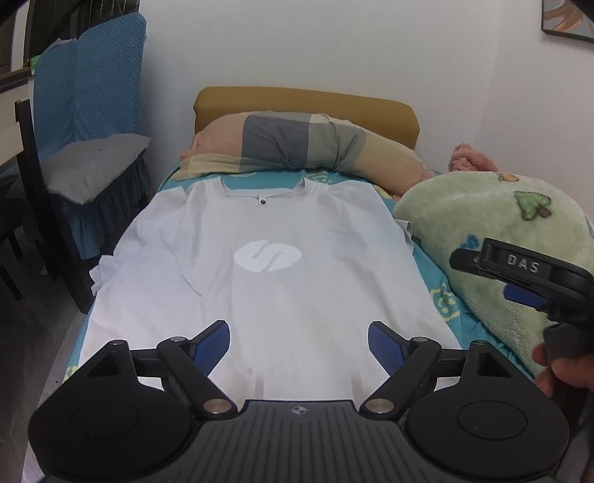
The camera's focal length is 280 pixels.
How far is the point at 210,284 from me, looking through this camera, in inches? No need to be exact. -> around 14 in
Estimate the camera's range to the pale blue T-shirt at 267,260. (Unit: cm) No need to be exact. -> around 40 cm
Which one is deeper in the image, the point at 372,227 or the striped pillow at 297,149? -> the striped pillow at 297,149
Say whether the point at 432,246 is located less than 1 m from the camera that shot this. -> yes
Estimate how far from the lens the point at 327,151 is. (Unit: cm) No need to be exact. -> around 66 cm
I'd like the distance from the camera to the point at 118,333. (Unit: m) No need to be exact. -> around 0.27 m
